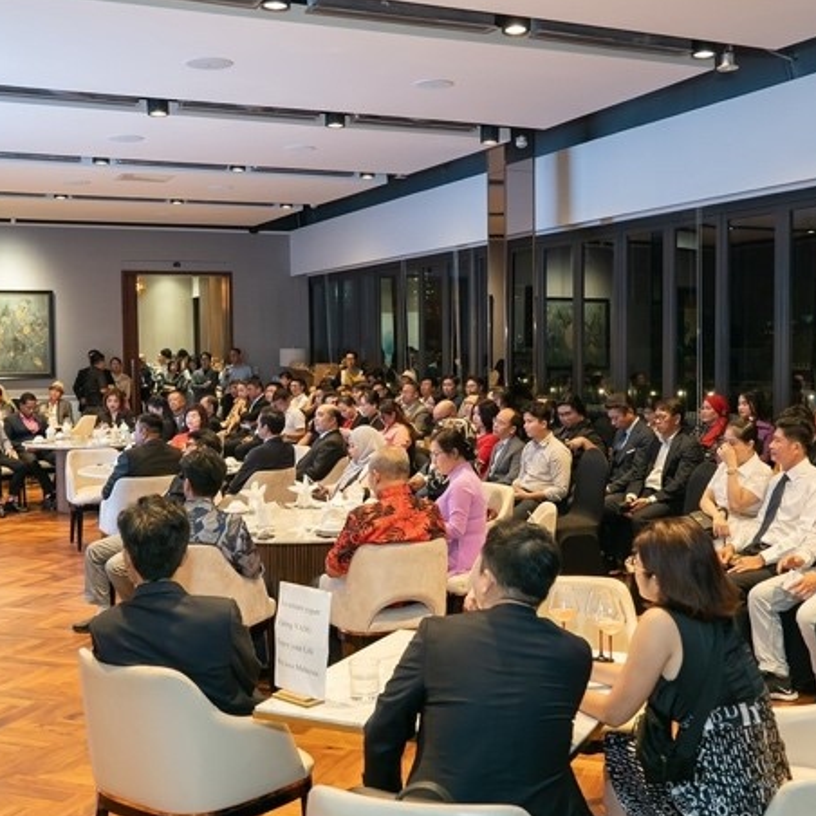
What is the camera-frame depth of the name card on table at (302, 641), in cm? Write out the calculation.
Edges: (304, 585), (298, 698)
Actual span across the line of sight ≈ 30.4 cm
Apparent span = √((304 - 298)² + (698 - 585)²) = 113 px
Focal length ≈ 1150 px
Depth = focal length · actual span / apparent span = 1150 · 30.4 / 113 = 309.4 cm
